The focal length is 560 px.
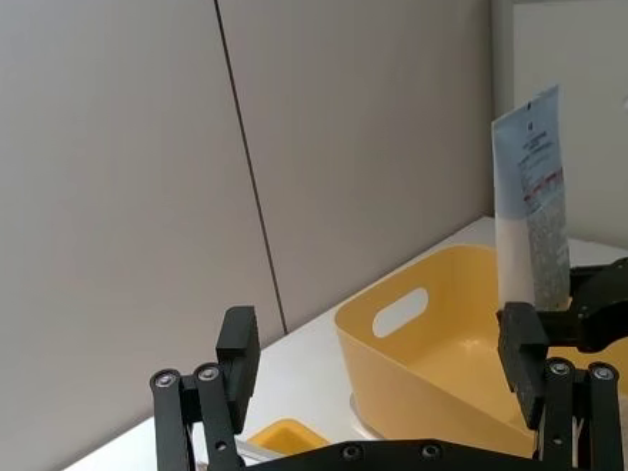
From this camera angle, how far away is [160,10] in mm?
496

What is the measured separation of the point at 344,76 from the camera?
66.1 cm

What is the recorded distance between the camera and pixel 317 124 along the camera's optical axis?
65.1 centimetres

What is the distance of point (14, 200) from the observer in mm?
449

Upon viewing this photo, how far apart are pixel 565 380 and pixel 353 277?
63.4 cm

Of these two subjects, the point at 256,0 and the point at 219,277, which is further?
the point at 219,277

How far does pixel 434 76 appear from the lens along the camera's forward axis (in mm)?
781

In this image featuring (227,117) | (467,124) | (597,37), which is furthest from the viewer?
(467,124)

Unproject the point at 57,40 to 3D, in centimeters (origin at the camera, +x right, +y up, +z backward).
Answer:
(-19.3, 14.7, -44.6)

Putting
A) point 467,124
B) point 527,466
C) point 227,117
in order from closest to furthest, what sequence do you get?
point 527,466 → point 227,117 → point 467,124

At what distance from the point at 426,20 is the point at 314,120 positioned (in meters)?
0.230

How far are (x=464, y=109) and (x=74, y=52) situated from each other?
0.578 meters

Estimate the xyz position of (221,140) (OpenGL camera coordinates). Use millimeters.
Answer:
(-90, 94, -571)

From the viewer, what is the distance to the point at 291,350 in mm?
682

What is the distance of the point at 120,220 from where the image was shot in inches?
20.29

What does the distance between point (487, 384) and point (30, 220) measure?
45.2 cm

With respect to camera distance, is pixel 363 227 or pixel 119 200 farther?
pixel 363 227

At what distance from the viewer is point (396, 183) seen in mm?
784

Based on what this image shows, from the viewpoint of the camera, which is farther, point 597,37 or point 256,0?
point 597,37

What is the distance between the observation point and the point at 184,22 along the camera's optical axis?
51.4 cm

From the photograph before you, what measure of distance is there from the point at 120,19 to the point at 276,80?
170 millimetres

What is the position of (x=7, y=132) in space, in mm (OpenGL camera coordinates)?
(-225, 76, -435)

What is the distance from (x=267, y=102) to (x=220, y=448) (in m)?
0.495
